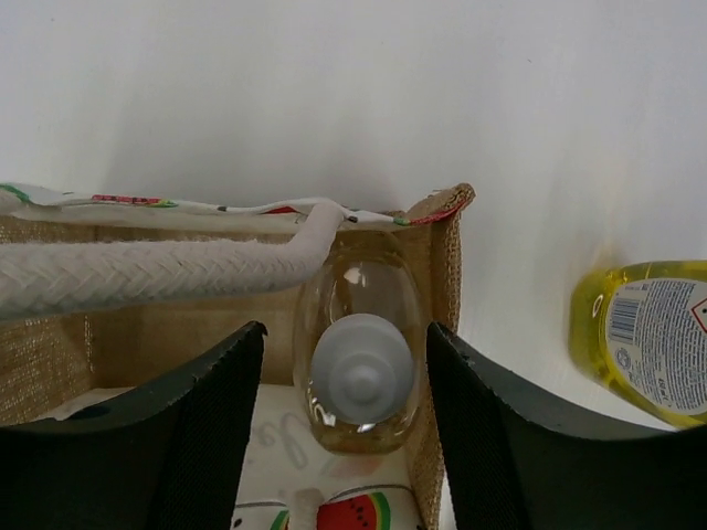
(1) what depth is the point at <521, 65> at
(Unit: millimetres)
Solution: 306
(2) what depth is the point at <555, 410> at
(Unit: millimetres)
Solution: 78
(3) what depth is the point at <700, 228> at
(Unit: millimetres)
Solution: 315
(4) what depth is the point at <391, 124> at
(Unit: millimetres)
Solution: 302
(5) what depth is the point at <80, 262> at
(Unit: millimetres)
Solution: 62
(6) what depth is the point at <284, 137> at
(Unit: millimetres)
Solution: 299
